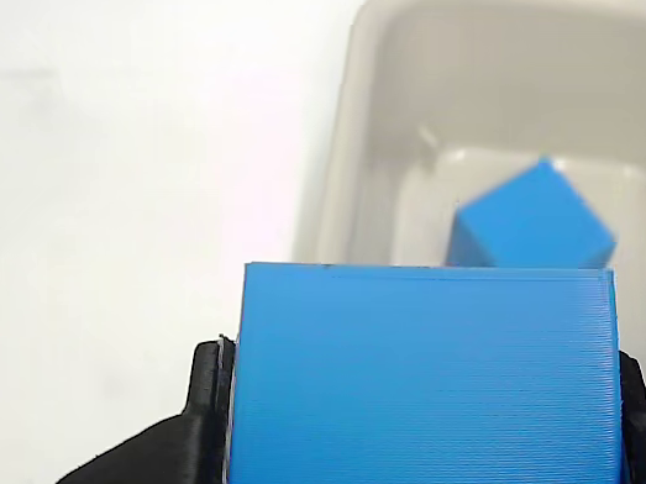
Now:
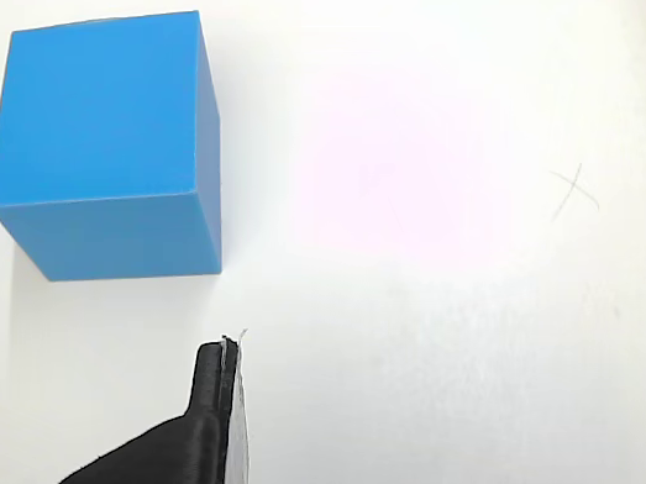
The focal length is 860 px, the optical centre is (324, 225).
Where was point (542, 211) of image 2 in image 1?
out of view
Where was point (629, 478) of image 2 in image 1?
out of view
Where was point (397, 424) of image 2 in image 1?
out of view
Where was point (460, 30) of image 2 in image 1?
out of view
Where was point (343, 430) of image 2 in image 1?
out of view
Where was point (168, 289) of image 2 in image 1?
out of view
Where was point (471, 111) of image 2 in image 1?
out of view
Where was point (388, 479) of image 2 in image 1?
out of view
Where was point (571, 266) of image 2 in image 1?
out of view
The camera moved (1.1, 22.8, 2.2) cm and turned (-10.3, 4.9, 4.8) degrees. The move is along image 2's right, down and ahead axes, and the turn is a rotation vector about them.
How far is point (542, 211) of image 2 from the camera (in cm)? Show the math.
Same point in image 1: out of view, so can't triangulate
Depth ≈ 23.2 cm
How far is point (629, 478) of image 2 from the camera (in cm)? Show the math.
Same point in image 1: out of view, so can't triangulate
Depth ≈ 20.1 cm
